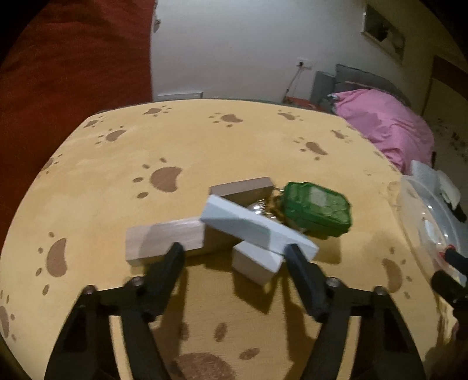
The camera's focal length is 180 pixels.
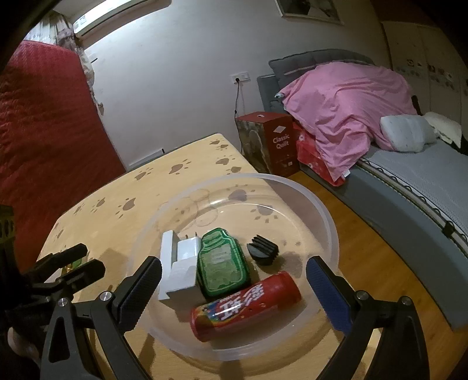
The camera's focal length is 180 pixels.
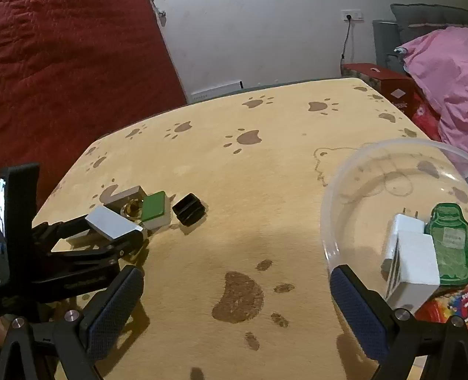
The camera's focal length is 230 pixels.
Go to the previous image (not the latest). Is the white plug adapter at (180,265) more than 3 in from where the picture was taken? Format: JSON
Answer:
{"result": true}
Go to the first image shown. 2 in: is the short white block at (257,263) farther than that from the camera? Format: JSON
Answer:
{"result": true}
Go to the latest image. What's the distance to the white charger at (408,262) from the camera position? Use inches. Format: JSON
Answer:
{"result_in": 4.1}
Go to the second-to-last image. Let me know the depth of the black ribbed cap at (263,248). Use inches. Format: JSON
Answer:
{"result_in": 6.7}
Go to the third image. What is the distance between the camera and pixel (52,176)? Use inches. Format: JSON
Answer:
{"result_in": 18.6}
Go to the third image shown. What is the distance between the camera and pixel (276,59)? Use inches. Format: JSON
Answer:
{"result_in": 57.4}
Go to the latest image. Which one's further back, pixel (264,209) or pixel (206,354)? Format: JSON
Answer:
{"result": "pixel (264,209)"}
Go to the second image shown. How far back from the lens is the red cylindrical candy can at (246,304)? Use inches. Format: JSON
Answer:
{"result_in": 4.9}
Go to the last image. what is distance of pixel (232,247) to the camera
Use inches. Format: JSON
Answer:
{"result_in": 7.9}
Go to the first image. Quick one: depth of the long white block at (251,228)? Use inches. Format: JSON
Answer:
{"result_in": 4.6}
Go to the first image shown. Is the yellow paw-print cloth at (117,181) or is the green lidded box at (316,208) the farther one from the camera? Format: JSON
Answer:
{"result": "yellow paw-print cloth"}
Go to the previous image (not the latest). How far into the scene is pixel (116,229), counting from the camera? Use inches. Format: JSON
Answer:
{"result_in": 11.8}
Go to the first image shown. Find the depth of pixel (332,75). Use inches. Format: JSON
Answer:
{"result_in": 51.4}
